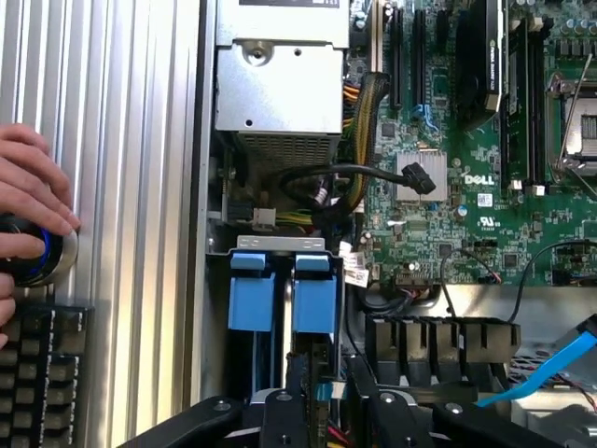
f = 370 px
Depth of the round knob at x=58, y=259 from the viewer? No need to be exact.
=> Around 32 cm
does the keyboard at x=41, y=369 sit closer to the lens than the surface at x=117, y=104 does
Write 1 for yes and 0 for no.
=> 1
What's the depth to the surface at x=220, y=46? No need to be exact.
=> Around 18 cm
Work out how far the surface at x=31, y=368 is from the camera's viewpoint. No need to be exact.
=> Around 30 cm
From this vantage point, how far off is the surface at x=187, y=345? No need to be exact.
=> Around 17 cm
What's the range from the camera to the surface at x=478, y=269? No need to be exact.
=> Around 32 cm
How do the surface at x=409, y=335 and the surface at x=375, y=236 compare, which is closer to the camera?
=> The surface at x=409, y=335
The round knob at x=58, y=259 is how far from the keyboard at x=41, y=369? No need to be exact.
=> Around 9 cm
